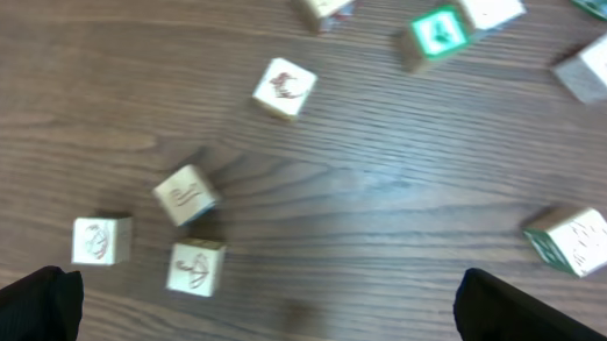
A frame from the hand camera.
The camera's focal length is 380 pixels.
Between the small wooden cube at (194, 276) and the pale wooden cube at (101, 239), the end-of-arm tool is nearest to the small wooden cube.
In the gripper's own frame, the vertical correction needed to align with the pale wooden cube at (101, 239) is 3.5 inches down.
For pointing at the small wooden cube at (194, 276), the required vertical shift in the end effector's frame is down.
